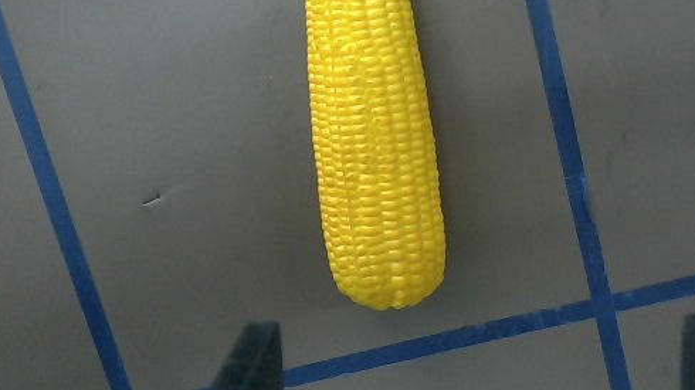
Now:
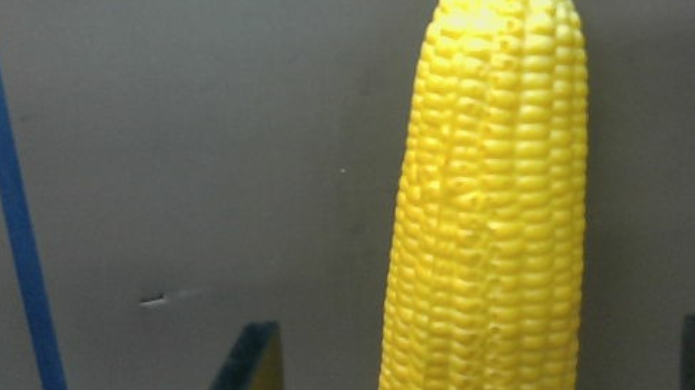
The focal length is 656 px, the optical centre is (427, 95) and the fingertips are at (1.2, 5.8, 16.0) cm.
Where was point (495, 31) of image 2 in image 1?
out of view
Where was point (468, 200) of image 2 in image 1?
[347, 48]
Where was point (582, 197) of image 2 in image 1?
[415, 43]
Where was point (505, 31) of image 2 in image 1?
out of view
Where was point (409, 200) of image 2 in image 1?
[314, 63]
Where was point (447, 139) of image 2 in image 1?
[328, 18]
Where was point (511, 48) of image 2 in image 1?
out of view
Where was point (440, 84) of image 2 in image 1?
out of view
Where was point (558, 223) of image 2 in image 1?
[401, 56]
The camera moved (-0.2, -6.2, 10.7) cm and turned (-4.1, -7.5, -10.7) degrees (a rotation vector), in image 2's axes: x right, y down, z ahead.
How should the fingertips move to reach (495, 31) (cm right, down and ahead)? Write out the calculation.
Same point in image 1: out of view, so can't triangulate
Depth: about 14.5 cm
Right of the camera = (x - centre x) * depth / focal length = (495 - 427) * 14.5 / 656 = 1.5 cm
Down from the camera = (y - centre y) * depth / focal length = (31 - 95) * 14.5 / 656 = -1.4 cm
From the fingertips = (right, down, depth) - fingertips = (1.5, -1.4, 14.5) - (1.2, 5.8, 16.0) = (0.3, -7.2, -1.5) cm
Would closing now pinch that exact spot? no
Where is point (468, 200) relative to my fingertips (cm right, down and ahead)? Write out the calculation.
Same point in image 1: (347, 48)
Lens distortion: small
With the camera's turn undone = (347, 48) rotated by (4.1, 7.5, 10.7) degrees = (447, -5)
Shift in y = -5 - 200 = -205 px
Pixels from centre = -5 - 95 = -100 px
Depth = (focal length * move down - pixels from centre * move ahead) / shift = (656 * (-6.2) - (-100) * 10.7) / (-205) = (-4067.2 - (-1070)) / (-205) = -2997.2 / (-205) = 14.6 cm
Right of the camera = (x - centre x) * depth / focal length = (468 - 427) * 14.6 / 656 = 0.9 cm
Down from the camera = (y - centre y) * depth / focal length = (200 - 95) * 14.6 / 656 = 2.3 cm
From the fingertips = (right, down, depth) - fingertips = (0.9, 2.3, 14.6) - (1.2, 5.8, 16.0) = (-0.3, -3.5, -1.4) cm
Would closing now pinch that exact spot? no
